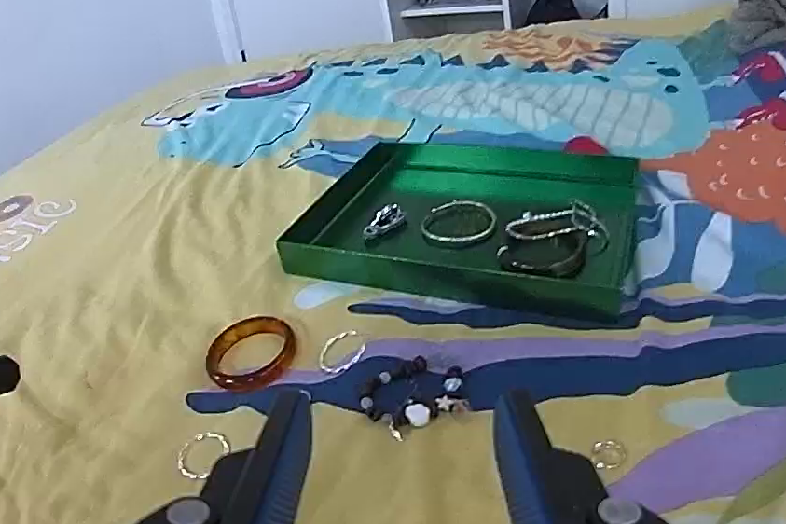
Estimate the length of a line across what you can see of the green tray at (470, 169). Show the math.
True size ~ 30.9 cm
Opposite edges: (313, 203), (633, 241)
Size in pixels = sqrt((633 - 313)**2 + (241 - 203)**2) = 322 px
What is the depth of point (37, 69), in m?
1.736
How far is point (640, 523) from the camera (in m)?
0.074
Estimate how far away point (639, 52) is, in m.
0.948
